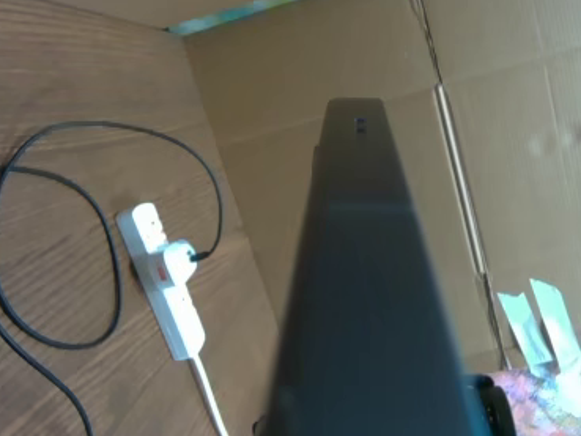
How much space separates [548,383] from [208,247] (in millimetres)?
736

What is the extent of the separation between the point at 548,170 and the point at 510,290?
9.64 inches

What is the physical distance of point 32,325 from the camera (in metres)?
0.487

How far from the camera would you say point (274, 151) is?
1007 mm

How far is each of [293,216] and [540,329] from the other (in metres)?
0.546

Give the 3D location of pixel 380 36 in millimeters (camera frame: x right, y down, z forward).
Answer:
(163, -328, 910)

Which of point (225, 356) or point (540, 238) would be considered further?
point (540, 238)

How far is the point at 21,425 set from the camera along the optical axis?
448mm

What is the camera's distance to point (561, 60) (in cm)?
85.1

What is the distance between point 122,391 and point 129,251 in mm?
166

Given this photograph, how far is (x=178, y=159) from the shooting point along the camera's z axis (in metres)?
0.853

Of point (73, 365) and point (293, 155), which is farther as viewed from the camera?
point (293, 155)

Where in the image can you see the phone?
[370, 279]

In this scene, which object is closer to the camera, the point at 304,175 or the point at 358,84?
the point at 358,84

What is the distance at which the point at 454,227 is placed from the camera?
960mm

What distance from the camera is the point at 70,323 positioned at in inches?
20.89

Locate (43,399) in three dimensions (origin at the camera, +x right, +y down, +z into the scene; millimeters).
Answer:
(-214, 159, 477)

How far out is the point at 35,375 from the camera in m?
0.477

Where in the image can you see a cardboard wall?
(542, 60)
